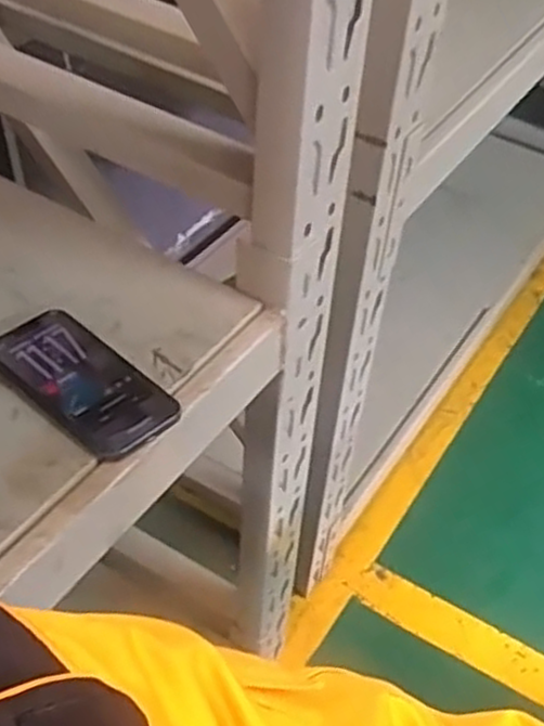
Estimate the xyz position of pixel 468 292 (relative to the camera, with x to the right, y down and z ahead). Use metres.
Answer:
(0.411, -0.139, 1.681)

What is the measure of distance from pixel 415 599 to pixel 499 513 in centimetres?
25.9

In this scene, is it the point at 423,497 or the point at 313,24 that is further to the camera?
the point at 423,497

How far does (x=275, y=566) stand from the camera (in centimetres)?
96.7

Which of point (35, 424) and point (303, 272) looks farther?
point (303, 272)

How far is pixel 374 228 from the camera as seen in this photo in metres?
0.801

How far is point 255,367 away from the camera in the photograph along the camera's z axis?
0.642m

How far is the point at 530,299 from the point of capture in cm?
183.5

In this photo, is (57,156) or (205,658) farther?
(57,156)

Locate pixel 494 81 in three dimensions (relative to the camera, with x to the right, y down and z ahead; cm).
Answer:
(25.8, -31.5, 97.3)

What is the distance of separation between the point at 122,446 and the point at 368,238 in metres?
0.376

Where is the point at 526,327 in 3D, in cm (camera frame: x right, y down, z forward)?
(56.2, -7.0, 176.1)

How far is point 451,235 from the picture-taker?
178.8 cm

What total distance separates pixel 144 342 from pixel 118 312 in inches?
1.66

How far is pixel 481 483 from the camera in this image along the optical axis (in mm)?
1472

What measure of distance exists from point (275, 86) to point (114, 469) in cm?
27.2

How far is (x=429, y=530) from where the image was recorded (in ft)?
4.593

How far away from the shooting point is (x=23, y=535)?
493 millimetres

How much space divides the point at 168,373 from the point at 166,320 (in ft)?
0.192

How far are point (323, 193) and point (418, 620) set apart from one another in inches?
33.73

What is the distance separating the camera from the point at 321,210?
63.6cm

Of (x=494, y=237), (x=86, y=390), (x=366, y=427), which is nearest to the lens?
(x=86, y=390)

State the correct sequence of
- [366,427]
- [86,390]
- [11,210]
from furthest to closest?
1. [366,427]
2. [11,210]
3. [86,390]
